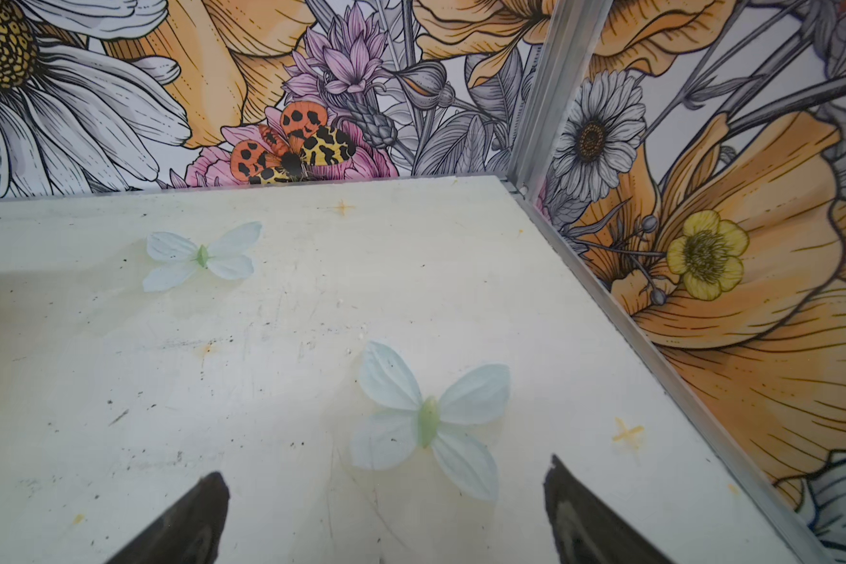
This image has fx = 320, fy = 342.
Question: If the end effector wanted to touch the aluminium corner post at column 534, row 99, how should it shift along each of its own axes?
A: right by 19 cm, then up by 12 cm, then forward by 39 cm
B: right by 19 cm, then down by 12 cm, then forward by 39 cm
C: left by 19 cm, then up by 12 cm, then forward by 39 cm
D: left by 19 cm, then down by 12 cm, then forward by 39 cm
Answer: A: right by 19 cm, then up by 12 cm, then forward by 39 cm

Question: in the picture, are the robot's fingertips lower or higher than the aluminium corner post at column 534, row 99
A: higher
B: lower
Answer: B: lower

